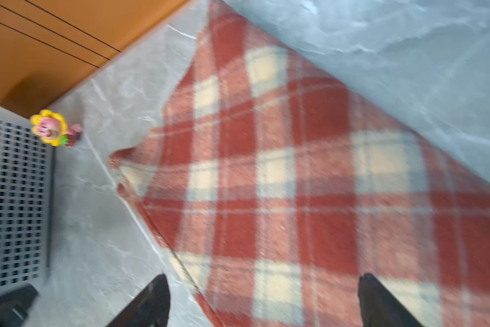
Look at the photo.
1. Need depth of the cloth near column 291, row 193 from the camera. [cm]
about 20.9 cm
2. Looking at the small yellow flower toy, how wide is it in cm?
about 5.2 cm
3. What's the depth of the basket near column 13, row 177 in this frame in cm?
about 39.4 cm
